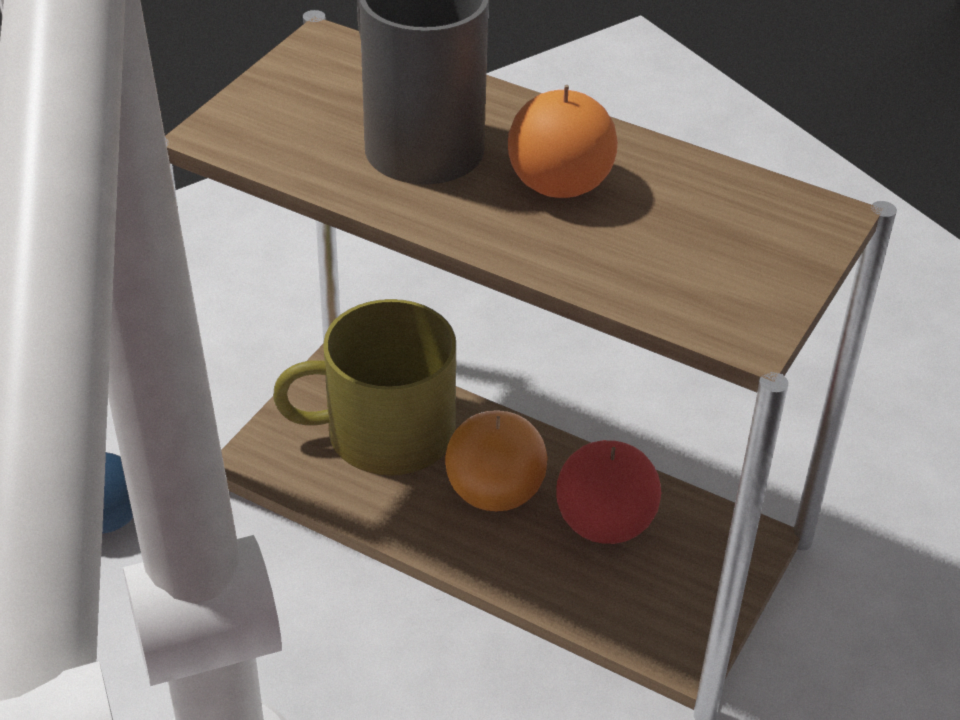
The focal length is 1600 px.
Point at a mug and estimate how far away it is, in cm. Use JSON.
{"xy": [383, 413], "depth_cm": 107.3}
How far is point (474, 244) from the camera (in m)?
0.864
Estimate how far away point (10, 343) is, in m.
0.552
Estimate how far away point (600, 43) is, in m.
1.543
